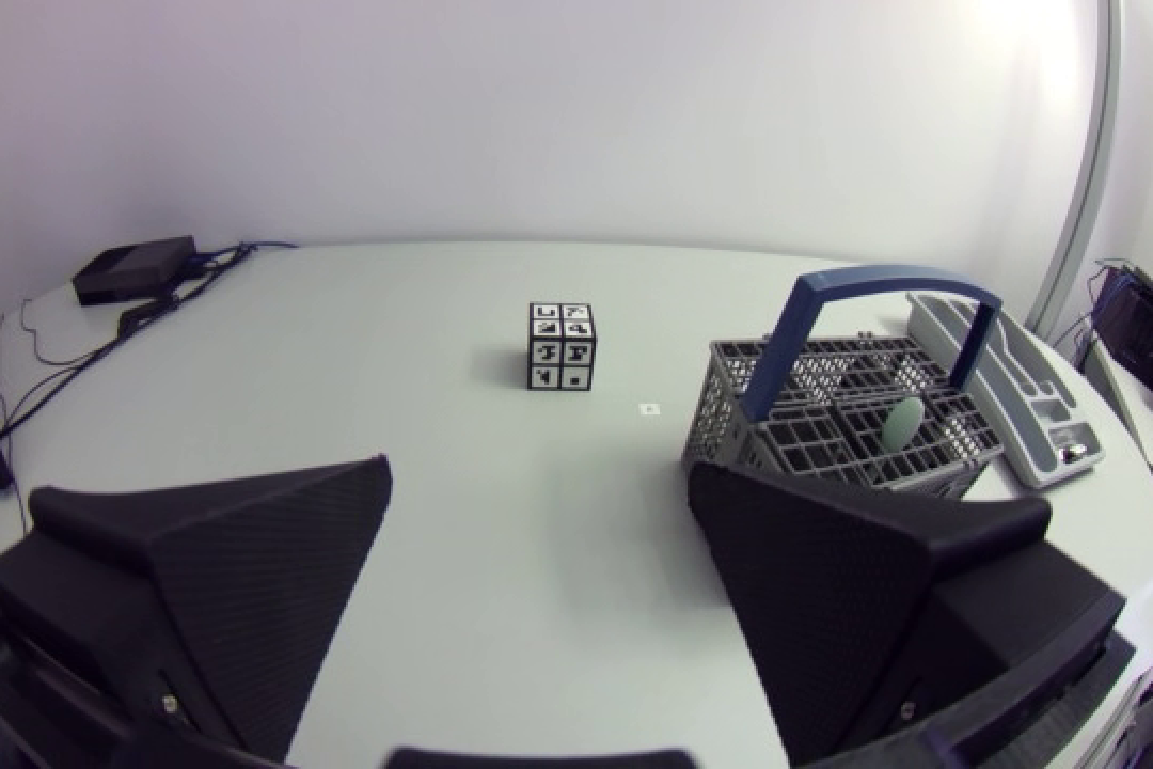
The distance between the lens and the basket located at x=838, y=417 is 26.7 cm.
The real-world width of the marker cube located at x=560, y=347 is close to 6.1 cm.
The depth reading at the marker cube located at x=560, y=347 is 42.9 cm.
